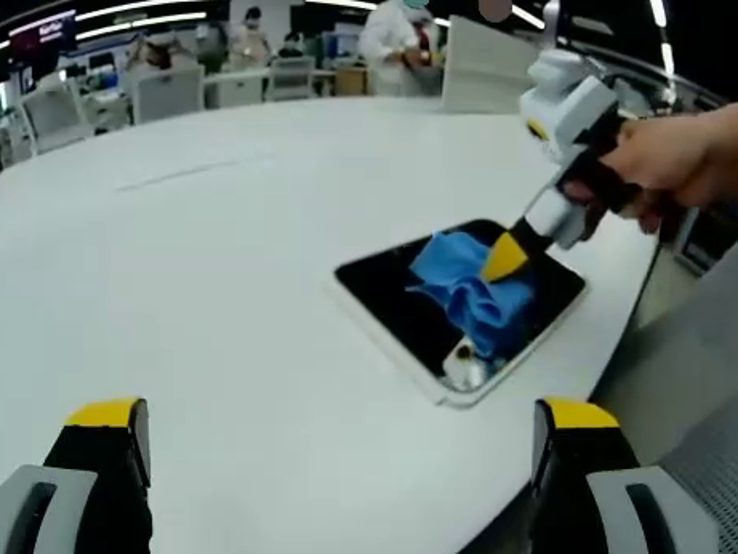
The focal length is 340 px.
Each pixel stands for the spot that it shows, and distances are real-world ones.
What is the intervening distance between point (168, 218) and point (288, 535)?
0.373 m

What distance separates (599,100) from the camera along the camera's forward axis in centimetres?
17.9

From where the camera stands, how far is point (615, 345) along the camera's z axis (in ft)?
0.836

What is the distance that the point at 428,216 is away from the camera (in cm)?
41.6

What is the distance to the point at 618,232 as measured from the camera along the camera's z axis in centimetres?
45.4

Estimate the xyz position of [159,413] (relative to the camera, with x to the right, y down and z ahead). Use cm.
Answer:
(-12.9, 9.0, 17.2)

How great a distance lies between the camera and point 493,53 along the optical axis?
1079mm

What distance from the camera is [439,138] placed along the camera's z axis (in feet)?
2.532

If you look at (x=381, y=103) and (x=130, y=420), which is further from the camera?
(x=381, y=103)

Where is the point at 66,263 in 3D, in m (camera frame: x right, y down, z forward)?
(-0.339, -0.008, 0.269)

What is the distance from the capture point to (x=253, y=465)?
0.161 metres

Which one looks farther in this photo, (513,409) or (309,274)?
(309,274)

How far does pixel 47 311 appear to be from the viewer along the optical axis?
0.212 meters

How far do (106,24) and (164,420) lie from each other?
21.446ft

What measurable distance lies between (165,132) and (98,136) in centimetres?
30.3

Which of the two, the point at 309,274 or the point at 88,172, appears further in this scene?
the point at 88,172

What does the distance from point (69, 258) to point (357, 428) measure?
36.2cm

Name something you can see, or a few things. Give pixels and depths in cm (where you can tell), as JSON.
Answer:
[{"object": "blue cleaning cloth", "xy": [471, 281], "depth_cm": 26.8}, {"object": "white table", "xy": [186, 277], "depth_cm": 28.1}, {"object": "dark rectangular mirror", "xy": [386, 297]}]
